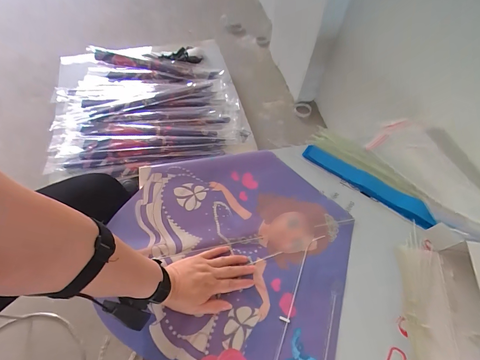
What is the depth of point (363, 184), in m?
0.607
